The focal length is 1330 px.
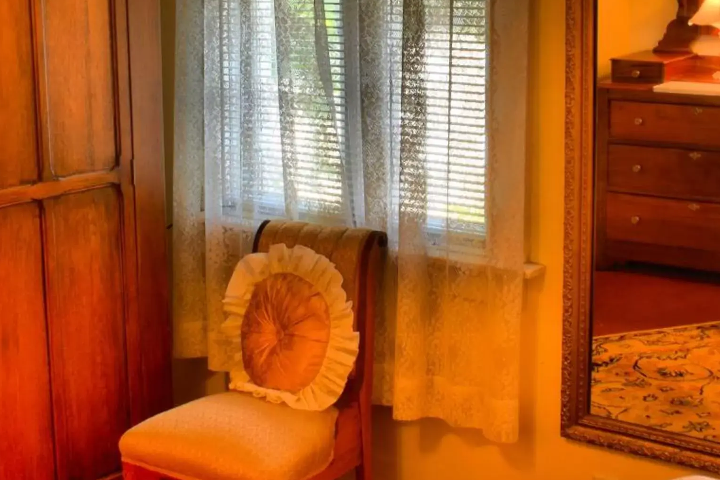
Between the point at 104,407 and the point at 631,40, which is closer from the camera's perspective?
the point at 631,40

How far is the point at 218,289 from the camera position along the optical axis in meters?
3.71

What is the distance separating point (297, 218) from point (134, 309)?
19.7 inches

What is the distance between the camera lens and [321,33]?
11.2ft

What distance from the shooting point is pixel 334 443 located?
327 centimetres

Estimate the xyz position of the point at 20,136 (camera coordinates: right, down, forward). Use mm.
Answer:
(-826, -251, 3219)

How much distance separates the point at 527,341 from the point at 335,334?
47 centimetres

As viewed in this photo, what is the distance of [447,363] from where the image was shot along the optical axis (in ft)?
11.0

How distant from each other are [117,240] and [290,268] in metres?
0.49

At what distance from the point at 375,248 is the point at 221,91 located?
66cm

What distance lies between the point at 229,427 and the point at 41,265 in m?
0.64

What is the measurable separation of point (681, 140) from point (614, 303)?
422mm

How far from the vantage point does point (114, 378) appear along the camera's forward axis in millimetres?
3562

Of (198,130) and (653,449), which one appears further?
(198,130)

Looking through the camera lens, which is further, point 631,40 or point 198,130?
point 198,130

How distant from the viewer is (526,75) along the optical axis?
3108 millimetres

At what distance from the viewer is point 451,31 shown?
3157 mm

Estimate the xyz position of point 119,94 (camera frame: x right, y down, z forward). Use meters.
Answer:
(-0.62, -0.37, 3.42)

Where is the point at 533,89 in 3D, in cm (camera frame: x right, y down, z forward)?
(41, -36, 315)

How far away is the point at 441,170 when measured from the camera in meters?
3.29

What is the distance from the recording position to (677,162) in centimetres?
294
